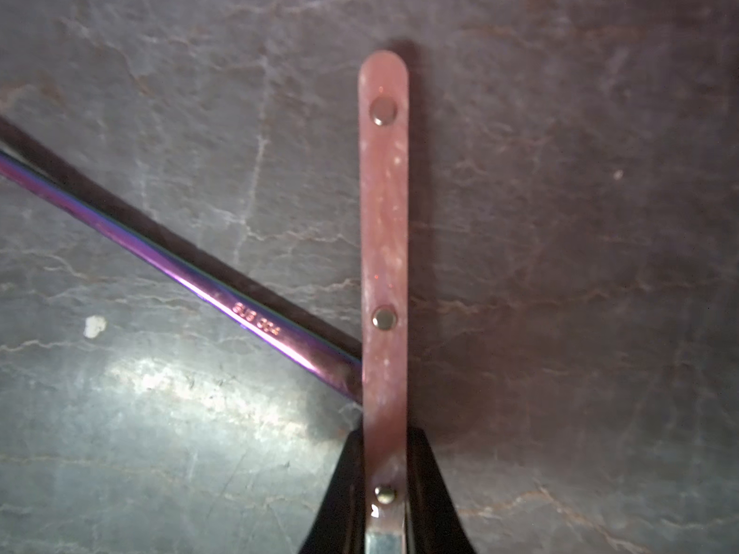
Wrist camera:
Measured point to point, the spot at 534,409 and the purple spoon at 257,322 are 8.5 centimetres apart.
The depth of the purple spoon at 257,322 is 9.0 centimetres.
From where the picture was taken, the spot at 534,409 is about 9.5 centimetres away.
